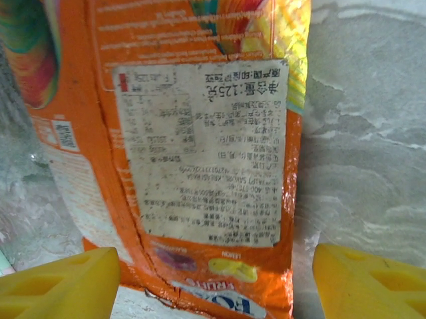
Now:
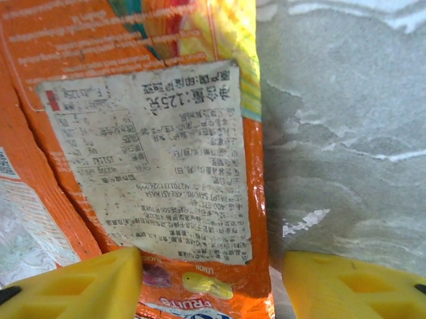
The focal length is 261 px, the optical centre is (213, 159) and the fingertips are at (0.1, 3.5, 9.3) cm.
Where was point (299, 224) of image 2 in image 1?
[331, 210]
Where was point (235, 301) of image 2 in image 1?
[259, 284]
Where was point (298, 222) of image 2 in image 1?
[330, 208]
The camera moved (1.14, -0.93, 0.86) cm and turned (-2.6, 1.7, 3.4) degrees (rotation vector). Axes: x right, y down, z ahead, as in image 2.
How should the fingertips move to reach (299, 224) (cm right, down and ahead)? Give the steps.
Match in image 1: (331, 210)
Lens distortion: small
With the camera's turn undone = (331, 210) rotated by (2.6, -1.7, -3.4) degrees = (323, 191)
Shift in y = 191 - 224 = -33 px
Pixels from centre = 191 - 159 = 32 px
Depth = (focal length · move down - pixels from centre · move ahead) / shift = (261 · (-0.93) - 32 · 0.86) / (-33) = (-242.73 - 27.52) / (-33) = -270.25 / (-33) = 8.2 cm
Right of the camera = (x - centre x) · depth / focal length = (299 - 213) · 8.2 / 261 = 2.7 cm
Down from the camera = (y - centre y) · depth / focal length = (224 - 159) · 8.2 / 261 = 2.0 cm
Offset = (right, down, depth) - fingertips = (2.7, 2.0, 8.2) - (0.1, 3.5, 9.3) = (2.6, -1.5, -1.1) cm
Between the fingers? maybe
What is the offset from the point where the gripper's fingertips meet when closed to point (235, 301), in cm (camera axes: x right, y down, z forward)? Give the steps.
Match in image 1: (259, 284)
Lens distortion: small
With the camera's turn undone = (259, 284) rotated by (2.6, -1.7, -3.4) degrees = (257, 267)
Shift in y = 267 - 301 = -34 px
Pixels from centre = 267 - 159 = 108 px
Depth = (focal length · move down - pixels from centre · move ahead) / shift = (261 · (-0.93) - 108 · 0.86) / (-34) = (-242.73 - 92.88) / (-34) = -335.61 / (-34) = 9.9 cm
Right of the camera = (x - centre x) · depth / focal length = (235 - 213) · 9.9 / 261 = 0.8 cm
Down from the camera = (y - centre y) · depth / focal length = (301 - 159) · 9.9 / 261 = 5.4 cm
Offset = (right, down, depth) - fingertips = (0.8, 5.4, 9.9) - (0.1, 3.5, 9.3) = (0.7, 1.9, 0.6) cm
Between the fingers? no
